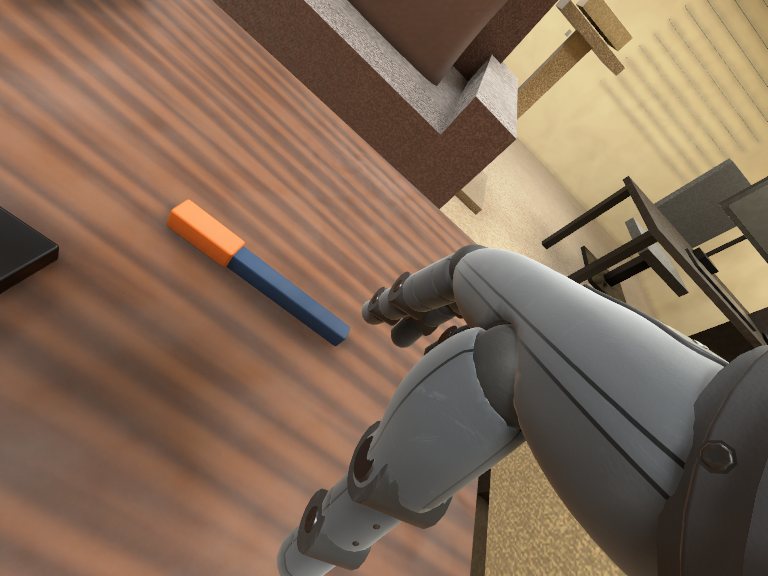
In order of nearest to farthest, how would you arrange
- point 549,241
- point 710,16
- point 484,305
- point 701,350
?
1. point 701,350
2. point 484,305
3. point 549,241
4. point 710,16

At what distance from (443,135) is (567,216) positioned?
3.543 metres

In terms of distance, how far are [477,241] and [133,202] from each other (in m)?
2.292

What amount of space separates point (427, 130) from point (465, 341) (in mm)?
1218

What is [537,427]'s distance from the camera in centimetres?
6.8

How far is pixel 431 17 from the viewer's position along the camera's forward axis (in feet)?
4.117

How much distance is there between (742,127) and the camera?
157.14 inches

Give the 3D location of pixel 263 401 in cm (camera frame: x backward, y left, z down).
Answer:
(-22.0, 7.2, 6.8)

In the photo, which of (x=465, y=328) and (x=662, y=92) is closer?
(x=465, y=328)

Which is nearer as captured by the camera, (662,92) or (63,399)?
(63,399)

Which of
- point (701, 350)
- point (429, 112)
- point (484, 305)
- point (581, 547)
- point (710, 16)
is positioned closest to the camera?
point (701, 350)

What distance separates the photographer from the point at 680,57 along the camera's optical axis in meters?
3.781

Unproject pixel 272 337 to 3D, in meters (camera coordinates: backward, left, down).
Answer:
(-0.245, 0.074, 0.033)

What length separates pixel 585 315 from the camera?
74 millimetres

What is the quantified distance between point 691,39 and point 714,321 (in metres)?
2.821

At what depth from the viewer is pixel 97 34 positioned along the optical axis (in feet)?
0.935

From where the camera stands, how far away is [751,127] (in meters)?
3.971

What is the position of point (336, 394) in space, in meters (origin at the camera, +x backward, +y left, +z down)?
(-0.252, 0.032, 0.073)

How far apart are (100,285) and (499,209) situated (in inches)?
118.16

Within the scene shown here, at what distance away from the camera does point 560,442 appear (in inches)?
2.46

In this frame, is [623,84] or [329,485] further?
[623,84]

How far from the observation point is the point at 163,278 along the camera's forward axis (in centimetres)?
22.0

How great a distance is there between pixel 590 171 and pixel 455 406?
548.5cm
